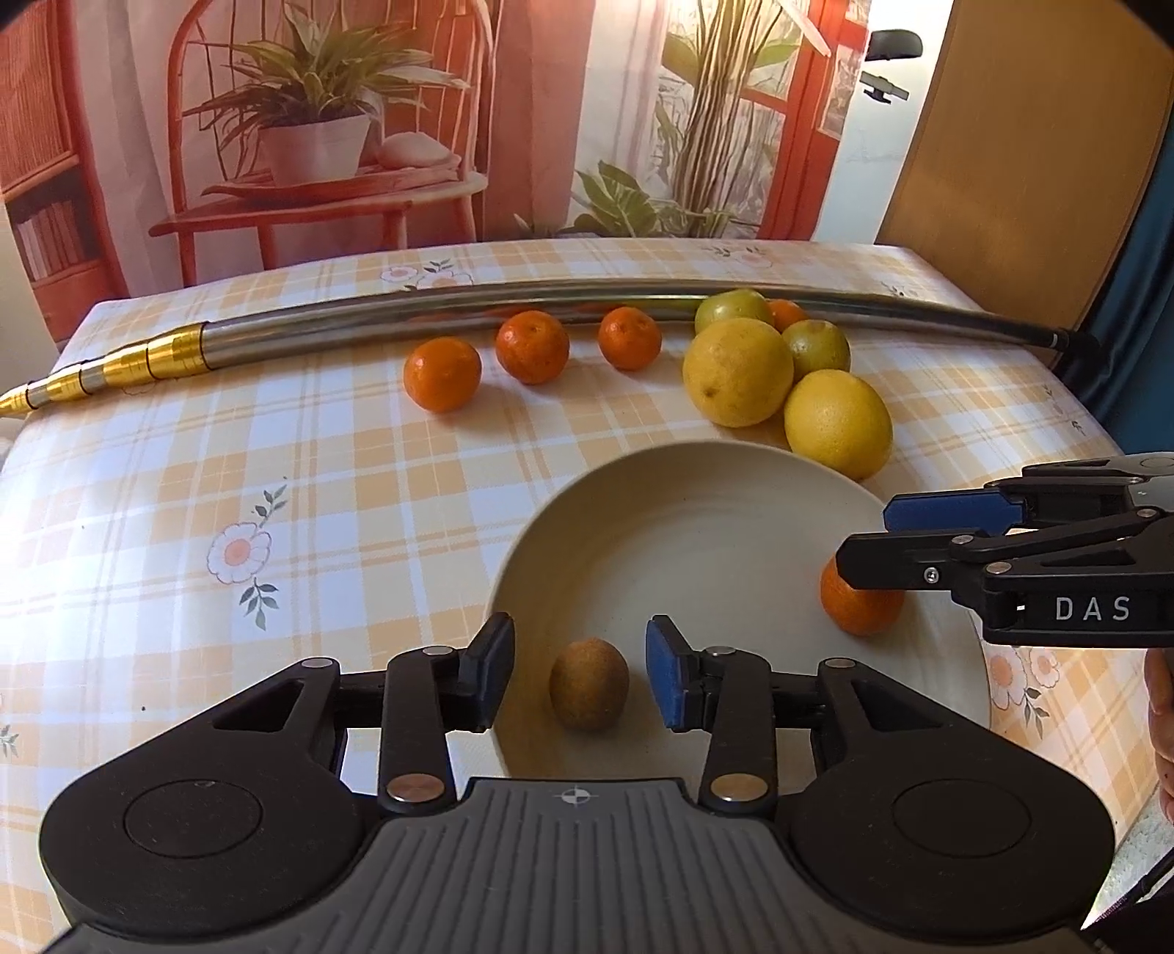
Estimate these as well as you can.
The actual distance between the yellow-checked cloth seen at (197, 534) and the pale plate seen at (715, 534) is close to 23 cm.
